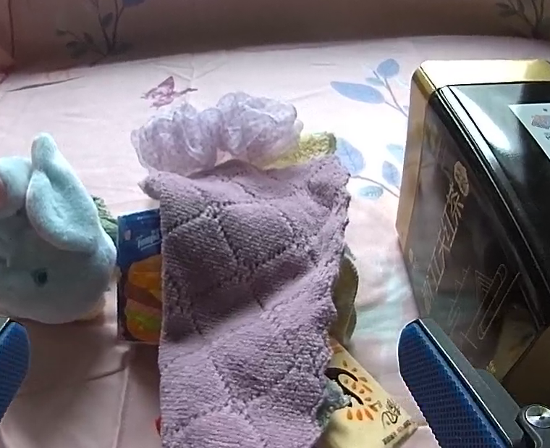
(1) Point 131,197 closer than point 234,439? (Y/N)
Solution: N
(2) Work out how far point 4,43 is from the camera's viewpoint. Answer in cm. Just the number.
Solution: 52.0
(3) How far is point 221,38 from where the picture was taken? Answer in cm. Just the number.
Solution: 51.7
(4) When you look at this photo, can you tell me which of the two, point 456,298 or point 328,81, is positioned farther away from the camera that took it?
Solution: point 328,81
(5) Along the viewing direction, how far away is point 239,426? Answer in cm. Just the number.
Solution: 15.5
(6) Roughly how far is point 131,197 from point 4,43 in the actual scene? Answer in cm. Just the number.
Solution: 41.1
